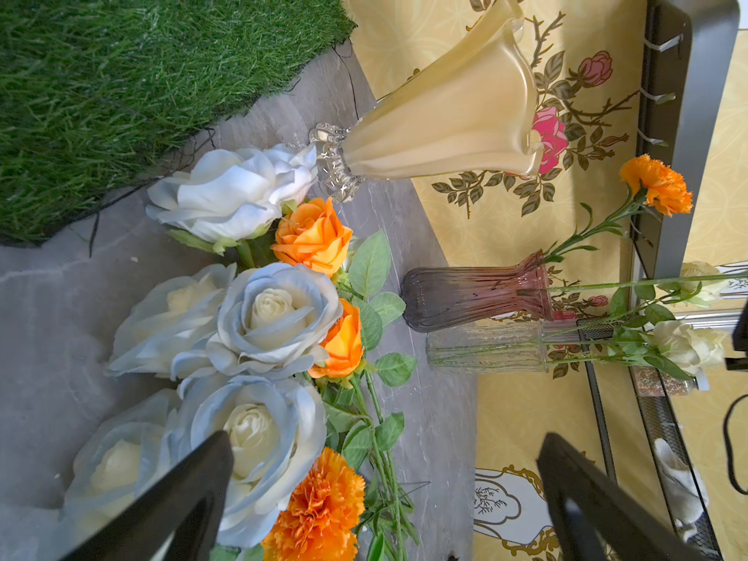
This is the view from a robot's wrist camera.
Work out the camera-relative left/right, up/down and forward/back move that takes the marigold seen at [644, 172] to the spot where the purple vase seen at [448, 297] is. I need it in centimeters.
18.3cm to the left, 13.8cm down, 14.6cm forward
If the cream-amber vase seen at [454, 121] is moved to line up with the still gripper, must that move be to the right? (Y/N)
N
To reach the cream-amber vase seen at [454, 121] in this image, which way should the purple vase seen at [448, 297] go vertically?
up
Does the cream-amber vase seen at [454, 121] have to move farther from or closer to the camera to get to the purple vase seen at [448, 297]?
farther
